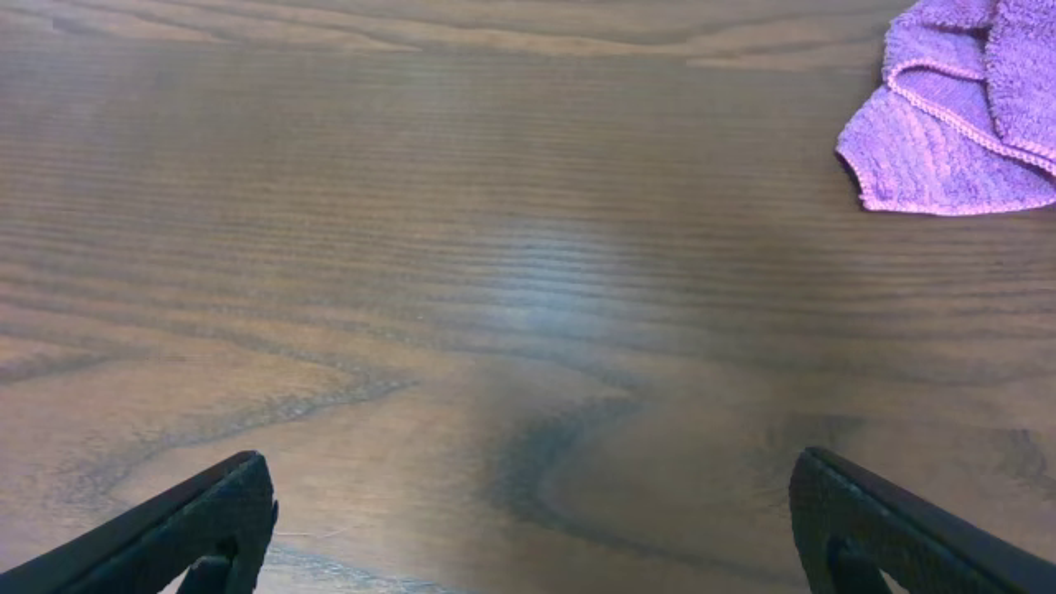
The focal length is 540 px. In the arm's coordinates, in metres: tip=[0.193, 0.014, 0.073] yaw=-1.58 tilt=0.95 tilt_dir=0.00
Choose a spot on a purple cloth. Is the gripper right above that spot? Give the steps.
Purple cloth: at (947, 141)
Spot straight below the gripper: (527, 539)
Gap right in the image ~ 0.188 m
Gap up in the image ~ 0.161 m
Image right, in the arm's axes = (cos(yaw), sin(yaw)) = (cos(-1.58), sin(-1.58)) = (-0.009, -1.000)
Image up, in the arm's axes = (-sin(yaw), cos(yaw)) = (1.000, -0.009)
Move = gap right * image right + gap up * image up = 0.188 * (-0.009, -1.000) + 0.161 * (1.000, -0.009) = (0.159, -0.189) m
Target = tip + move = (0.193, 0.014) + (0.159, -0.189) = (0.352, -0.175) m
Distance to move = sqrt(0.159**2 + (-0.189)**2) = 0.247 m
Lined up (within 0.02 m)? 0.247 >= 0.02, so no
